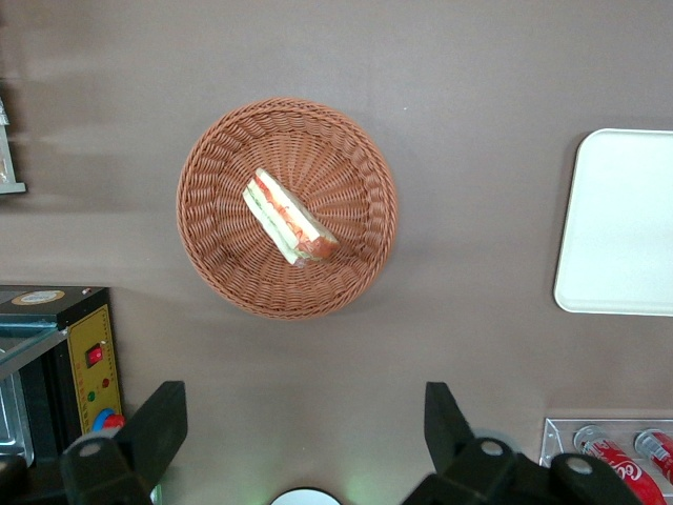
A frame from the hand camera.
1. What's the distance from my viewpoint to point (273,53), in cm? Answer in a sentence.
Relative to the camera, point (273,53) sits at a depth of 54.3 cm.
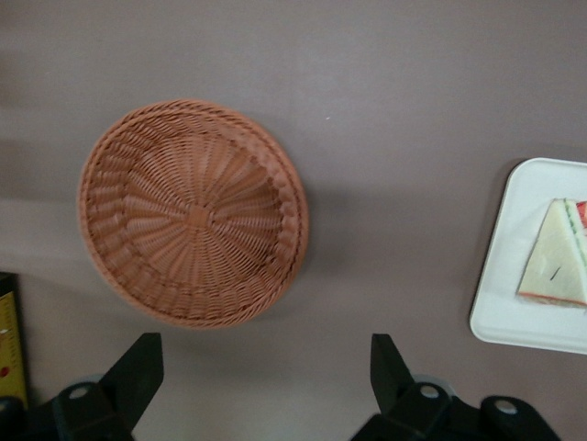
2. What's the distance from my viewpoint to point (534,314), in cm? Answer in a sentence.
Relative to the camera, point (534,314) sits at a depth of 50.8 cm.
